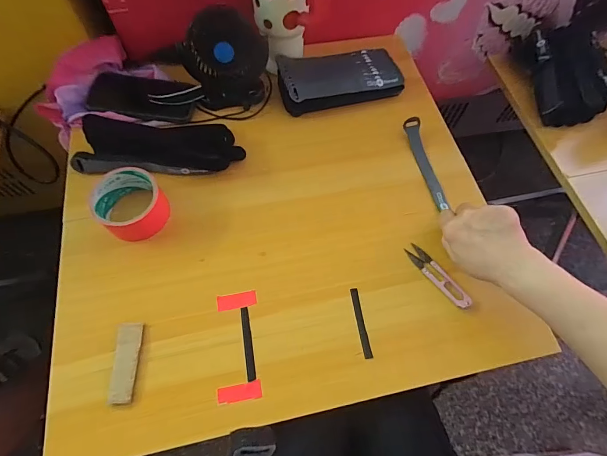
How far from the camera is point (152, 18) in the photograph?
581 mm

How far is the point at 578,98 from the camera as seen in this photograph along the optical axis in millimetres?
586

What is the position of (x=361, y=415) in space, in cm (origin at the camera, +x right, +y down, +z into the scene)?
(7.0, 22.5, 41.7)

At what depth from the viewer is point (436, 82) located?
80.2 cm

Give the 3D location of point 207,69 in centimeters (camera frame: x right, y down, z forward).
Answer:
(-14.8, -24.4, 52.4)

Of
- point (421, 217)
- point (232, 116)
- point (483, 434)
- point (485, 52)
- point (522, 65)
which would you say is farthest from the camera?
point (483, 434)

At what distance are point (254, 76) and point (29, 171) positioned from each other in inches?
20.09

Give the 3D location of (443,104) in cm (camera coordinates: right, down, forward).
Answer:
(43.0, -37.9, 105.5)

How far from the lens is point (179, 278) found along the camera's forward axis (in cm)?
44.9

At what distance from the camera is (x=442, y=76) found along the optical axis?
789 mm

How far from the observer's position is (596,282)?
1035 mm

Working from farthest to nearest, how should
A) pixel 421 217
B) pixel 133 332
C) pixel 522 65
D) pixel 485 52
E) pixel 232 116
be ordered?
pixel 485 52 → pixel 522 65 → pixel 232 116 → pixel 421 217 → pixel 133 332

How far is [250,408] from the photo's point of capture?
0.38 meters

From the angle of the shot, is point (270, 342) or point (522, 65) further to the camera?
point (522, 65)

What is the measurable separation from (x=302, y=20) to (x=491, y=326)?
0.50 meters

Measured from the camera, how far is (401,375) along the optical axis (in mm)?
411

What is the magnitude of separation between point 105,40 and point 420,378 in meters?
0.69

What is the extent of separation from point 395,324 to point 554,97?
0.51 metres

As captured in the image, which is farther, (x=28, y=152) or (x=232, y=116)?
(x=28, y=152)

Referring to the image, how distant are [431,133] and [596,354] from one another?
360 millimetres

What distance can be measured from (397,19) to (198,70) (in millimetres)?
382

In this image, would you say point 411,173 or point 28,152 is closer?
point 411,173

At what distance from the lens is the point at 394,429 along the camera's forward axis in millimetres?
416
